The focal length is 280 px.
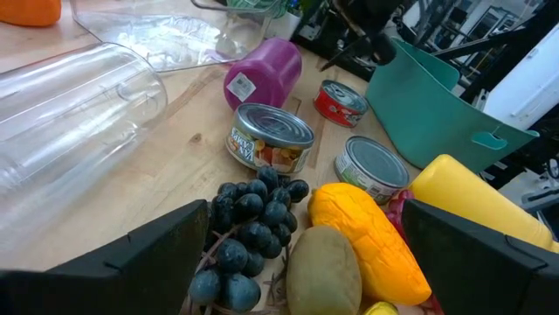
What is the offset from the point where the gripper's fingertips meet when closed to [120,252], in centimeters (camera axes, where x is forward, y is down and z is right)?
(-4.5, 0.2, -4.7)

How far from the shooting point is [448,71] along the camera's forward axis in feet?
1.967

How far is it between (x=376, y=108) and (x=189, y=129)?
37.6 cm

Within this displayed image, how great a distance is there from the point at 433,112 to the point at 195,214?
40.5 centimetres

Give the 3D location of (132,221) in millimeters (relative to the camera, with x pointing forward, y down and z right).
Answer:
(189, 41, -101)

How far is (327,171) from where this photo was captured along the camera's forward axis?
0.331 m

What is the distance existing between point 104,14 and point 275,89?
276mm

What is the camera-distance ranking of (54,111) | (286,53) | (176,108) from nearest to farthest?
(54,111) < (176,108) < (286,53)

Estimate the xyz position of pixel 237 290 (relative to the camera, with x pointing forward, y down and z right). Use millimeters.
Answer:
(149, 69, -24)

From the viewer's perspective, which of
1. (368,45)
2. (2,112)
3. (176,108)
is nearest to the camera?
(2,112)

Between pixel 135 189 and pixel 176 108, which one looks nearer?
pixel 135 189

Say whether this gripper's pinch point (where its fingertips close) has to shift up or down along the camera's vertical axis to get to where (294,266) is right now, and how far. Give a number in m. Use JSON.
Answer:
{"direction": "down", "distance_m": 0.051}

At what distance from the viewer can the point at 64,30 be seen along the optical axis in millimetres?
316

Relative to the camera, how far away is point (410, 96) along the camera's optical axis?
447 millimetres

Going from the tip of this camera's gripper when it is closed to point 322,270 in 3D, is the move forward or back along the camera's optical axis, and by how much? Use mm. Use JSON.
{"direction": "forward", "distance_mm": 64}

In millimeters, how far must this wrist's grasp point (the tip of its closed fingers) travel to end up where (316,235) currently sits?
99

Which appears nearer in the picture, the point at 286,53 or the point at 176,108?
the point at 176,108

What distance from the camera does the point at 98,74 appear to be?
0.280 metres

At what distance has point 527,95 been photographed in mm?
483

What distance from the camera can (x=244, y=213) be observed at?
0.189 m

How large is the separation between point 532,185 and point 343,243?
2.038 meters

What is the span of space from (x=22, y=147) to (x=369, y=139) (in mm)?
335

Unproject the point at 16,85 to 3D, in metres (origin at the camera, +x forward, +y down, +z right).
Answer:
(0.226, -0.061, -0.215)

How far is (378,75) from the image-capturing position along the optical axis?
1.757 feet

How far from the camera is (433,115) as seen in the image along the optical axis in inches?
15.91

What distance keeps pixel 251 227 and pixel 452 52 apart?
66.4 centimetres
